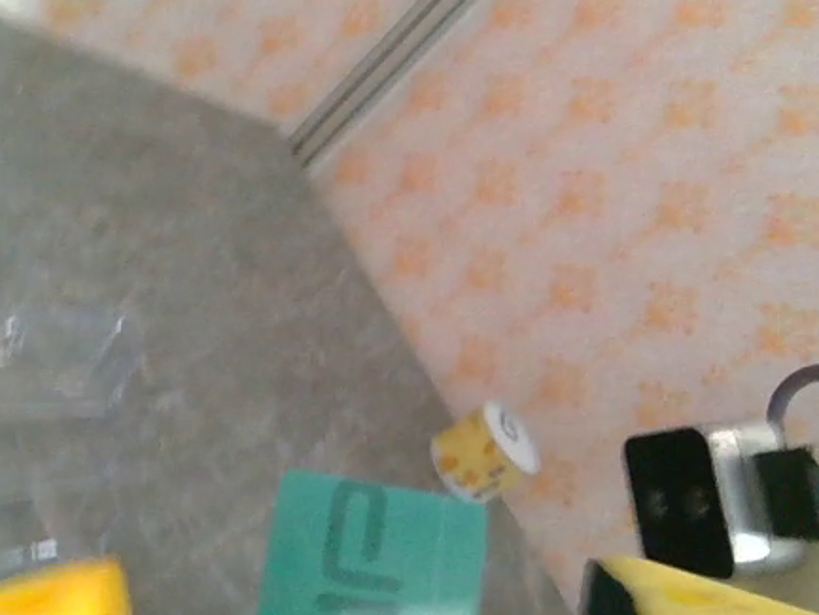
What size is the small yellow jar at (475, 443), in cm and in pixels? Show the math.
Physical size ≈ 7.0 cm
Edge pixels: (460, 418), (504, 488)
Apparent size = sqrt((504 - 460)^2 + (488 - 418)^2) = 83 px
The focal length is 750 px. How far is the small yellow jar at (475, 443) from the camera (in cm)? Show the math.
Depth = focal length * physical size / apparent size = 750 * 7.0 / 83 = 63.3 cm
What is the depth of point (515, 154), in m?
0.775
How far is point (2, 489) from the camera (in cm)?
34.4
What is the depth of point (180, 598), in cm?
37.8
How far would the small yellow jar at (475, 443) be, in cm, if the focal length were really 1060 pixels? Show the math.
Depth = focal length * physical size / apparent size = 1060 * 7.0 / 83 = 89.4 cm
